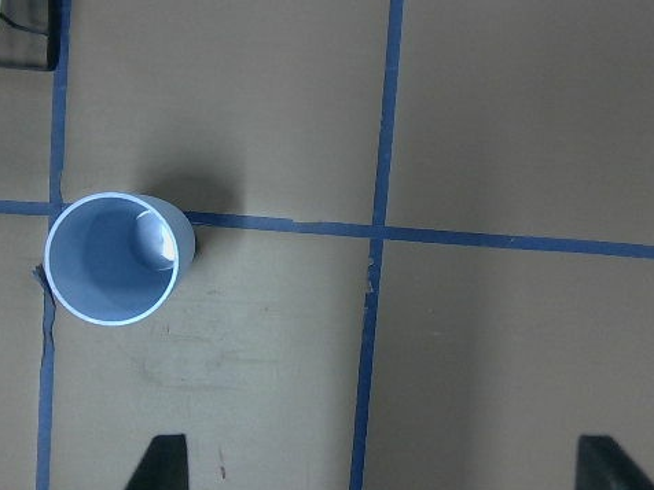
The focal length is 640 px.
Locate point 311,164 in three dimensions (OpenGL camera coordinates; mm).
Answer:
(-12, 61, -475)

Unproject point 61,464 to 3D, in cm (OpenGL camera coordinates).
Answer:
(-20.7, -17.1, -50.2)

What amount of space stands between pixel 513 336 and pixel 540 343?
0.072 ft

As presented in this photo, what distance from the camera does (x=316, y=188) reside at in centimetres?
47.7

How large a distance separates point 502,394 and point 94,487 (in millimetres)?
325

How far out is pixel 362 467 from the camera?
502 mm

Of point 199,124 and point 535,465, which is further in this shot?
point 535,465

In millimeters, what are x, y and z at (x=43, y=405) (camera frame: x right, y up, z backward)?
(-219, -124, -496)

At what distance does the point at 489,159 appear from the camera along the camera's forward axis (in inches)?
18.67

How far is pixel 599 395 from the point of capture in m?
0.495

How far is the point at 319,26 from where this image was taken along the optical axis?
463 mm

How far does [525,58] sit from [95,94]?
0.319 metres

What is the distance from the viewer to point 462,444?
500 millimetres

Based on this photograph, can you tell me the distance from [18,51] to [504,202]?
37.7 centimetres

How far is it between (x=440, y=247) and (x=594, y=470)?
13.76 inches

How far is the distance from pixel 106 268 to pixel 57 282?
6.2 cm

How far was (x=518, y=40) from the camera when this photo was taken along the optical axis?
464mm

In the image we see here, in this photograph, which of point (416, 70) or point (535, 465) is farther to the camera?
point (535, 465)

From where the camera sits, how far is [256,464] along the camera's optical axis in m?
0.502

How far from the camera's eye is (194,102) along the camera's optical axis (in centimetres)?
46.9
